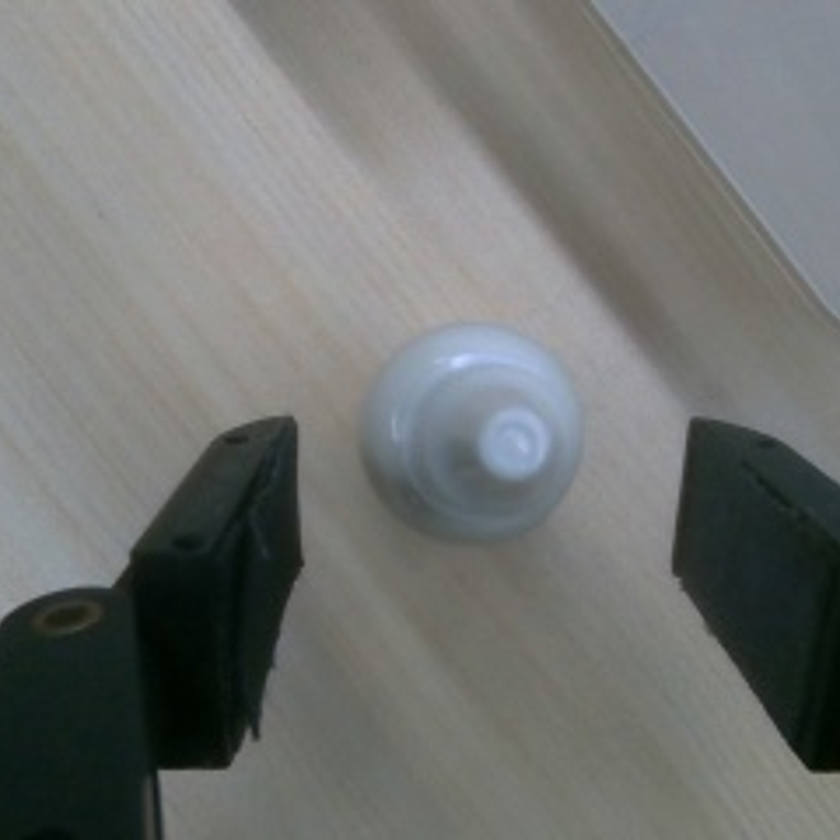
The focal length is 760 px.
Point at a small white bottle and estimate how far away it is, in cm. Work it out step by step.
Position in the image: (449, 439)
Opposite edges: (362, 434), (579, 434)
Size in the image = 579 − 362 = 217 px
True size ≈ 4.3 cm
Distance = focal length × true size ÷ size in the image = 760 × 4.3 ÷ 217 = 15.1 cm
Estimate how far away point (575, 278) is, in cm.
15.5
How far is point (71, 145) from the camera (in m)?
0.15
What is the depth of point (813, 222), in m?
0.16
